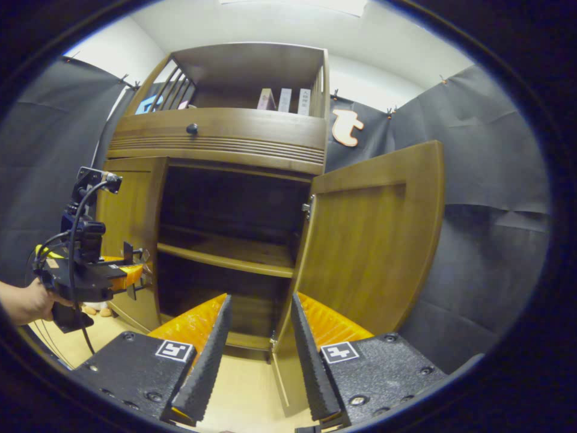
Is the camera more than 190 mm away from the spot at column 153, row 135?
Yes.
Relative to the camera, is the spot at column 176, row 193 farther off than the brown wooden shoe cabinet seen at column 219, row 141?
Yes.
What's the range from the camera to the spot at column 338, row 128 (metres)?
0.969
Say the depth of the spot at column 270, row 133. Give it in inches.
14.2
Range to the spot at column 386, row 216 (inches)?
6.2
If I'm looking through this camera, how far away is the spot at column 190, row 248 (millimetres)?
414
